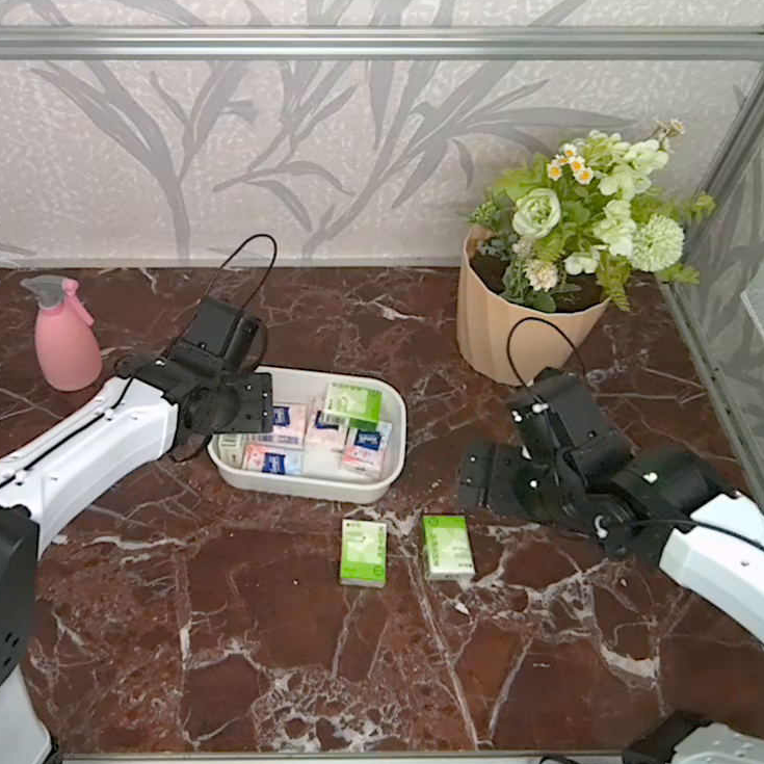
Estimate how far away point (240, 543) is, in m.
0.934
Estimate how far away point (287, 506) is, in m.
0.964
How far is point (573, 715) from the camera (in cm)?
81.0
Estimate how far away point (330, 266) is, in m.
1.235
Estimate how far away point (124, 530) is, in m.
0.942
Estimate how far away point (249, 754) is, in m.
0.787
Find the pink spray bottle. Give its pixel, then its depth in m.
(69, 356), 1.047 m
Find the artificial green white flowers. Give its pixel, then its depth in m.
(558, 217), 0.897 m
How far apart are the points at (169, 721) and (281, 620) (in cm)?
16.0
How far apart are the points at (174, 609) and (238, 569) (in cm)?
8.8
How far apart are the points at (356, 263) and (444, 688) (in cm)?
65.3
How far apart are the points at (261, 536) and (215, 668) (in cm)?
16.3
